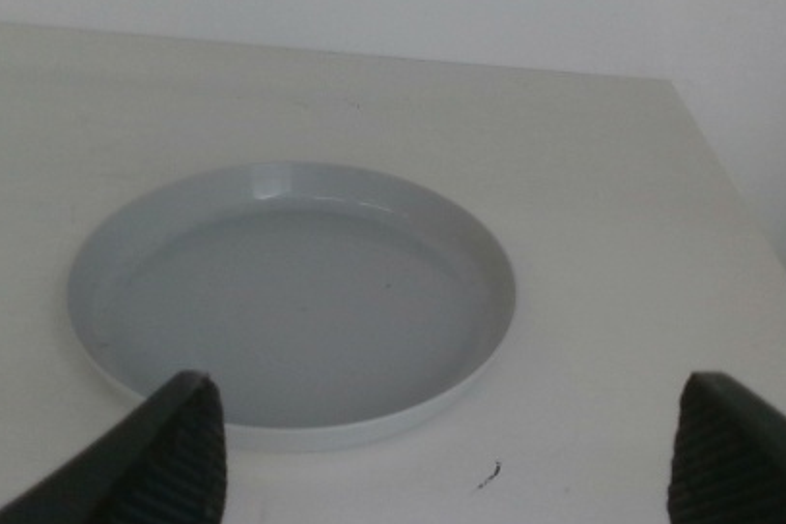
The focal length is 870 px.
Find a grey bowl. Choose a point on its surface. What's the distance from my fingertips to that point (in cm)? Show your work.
Where the fingertips would meet: pixel (458, 428), depth ≈ 11.9 cm
Grey bowl: pixel (300, 277), depth ≈ 40.6 cm
Forward = object depth - fingertip depth = 40.6 - 11.9 = 28.7 cm
Right of the fingertips ≈ -5.7 cm
Down from the fingertips ≈ 0.6 cm
Total distance = √(forward² + right² + down²) = √(28.7² + (-5.7)² + 0.6²) = 29.3 cm
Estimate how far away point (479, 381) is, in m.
0.358
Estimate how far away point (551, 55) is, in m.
0.648
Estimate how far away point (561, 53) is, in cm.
64.7
